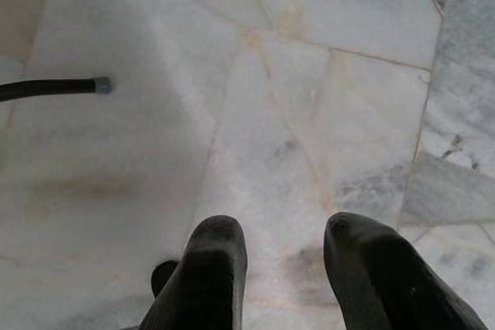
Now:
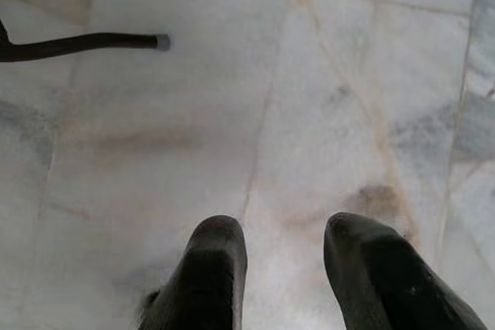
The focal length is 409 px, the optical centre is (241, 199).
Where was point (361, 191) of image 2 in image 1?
[301, 252]
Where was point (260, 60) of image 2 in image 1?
[205, 107]
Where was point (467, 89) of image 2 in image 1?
[421, 149]
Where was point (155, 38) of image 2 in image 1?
[93, 82]
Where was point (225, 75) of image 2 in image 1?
[168, 122]
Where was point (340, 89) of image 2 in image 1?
[287, 142]
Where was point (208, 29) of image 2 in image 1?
[153, 72]
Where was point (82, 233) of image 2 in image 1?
[12, 279]
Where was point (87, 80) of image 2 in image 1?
[25, 121]
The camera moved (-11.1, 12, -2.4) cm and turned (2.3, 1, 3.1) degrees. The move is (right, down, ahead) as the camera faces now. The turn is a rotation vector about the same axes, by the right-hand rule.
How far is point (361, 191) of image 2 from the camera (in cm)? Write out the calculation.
In image 1: (301, 252)
Lens distortion: small
Corrected for the turn = (301, 252) rotated by (-2.3, -1, -3.1) degrees = (297, 265)
Parallax in y = 265 - 191 = 74 px
Pixels from centre = 265 - 199 = 66 px
Depth = (focal length * move down - pixels from centre * move ahead) / parallax = (409 * 12 - 66 * (-2.4)) / 74 = (4908 - (-158.4)) / 74 = 5066.4 / 74 = 68.5 cm
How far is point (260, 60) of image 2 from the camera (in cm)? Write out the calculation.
In image 1: (205, 107)
Lens distortion: small
Corrected for the turn = (205, 107) rotated by (-2.3, -1, -3.1) degrees = (194, 126)
Parallax in x = 194 - 260 = -66 px
Pixels from centre = 194 - 241 = -47 px
Depth = (focal length * move right - pixels from centre * move ahead) / parallax = (409 * (-11.1) - (-47) * (-2.4)) / (-66) = (-4539.9 - 112.8) / (-66) = -4652.7 / (-66) = 70.5 cm
